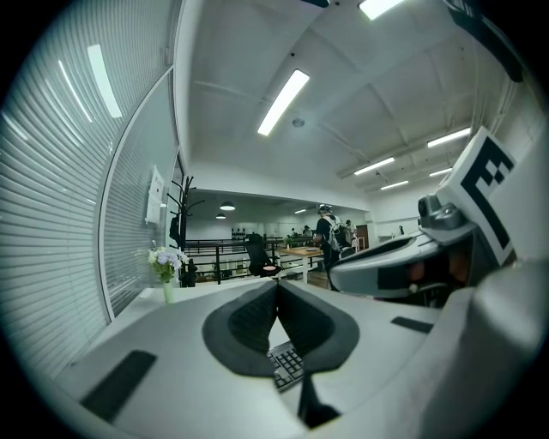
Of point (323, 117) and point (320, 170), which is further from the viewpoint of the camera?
point (320, 170)

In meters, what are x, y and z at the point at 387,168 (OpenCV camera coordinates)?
(4.409, -2.020, 3.982)

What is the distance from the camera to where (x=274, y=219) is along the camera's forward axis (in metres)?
5.69

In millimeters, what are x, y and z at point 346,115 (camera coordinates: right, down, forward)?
(1623, -2413, 2287)

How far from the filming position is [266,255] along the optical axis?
103.80 inches

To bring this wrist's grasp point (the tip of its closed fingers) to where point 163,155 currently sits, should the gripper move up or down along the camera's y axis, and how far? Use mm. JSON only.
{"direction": "up", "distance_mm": 689}

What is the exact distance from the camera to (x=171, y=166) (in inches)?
50.67

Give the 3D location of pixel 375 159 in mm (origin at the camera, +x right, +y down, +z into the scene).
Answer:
(3586, -2183, 3737)

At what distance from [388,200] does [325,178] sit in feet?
12.45

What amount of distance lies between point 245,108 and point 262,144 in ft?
4.05

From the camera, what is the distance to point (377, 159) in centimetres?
368.7

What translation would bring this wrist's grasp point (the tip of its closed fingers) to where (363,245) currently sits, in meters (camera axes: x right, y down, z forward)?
(4.554, 1.325, 5.825)

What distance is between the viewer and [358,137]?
115.65 inches

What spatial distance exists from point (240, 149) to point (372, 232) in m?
7.15

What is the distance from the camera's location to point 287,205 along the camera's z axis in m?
5.66

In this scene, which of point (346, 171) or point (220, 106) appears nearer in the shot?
point (220, 106)

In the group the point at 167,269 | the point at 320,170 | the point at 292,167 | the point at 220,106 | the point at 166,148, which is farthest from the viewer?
the point at 320,170

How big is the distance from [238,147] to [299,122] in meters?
1.87

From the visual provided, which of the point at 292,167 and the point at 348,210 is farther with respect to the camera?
the point at 348,210

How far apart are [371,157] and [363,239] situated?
4119mm

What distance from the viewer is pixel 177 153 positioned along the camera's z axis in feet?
4.56

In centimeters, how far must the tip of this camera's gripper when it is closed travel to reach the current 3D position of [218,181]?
298.7

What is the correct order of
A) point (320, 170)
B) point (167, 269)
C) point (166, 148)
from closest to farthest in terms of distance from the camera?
point (167, 269)
point (166, 148)
point (320, 170)

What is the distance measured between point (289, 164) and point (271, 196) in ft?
4.20

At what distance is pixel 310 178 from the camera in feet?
13.51

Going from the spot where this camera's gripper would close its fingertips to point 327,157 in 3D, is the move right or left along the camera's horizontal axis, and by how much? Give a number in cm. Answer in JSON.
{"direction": "right", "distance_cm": 173.0}

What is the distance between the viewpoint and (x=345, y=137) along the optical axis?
9.854 feet
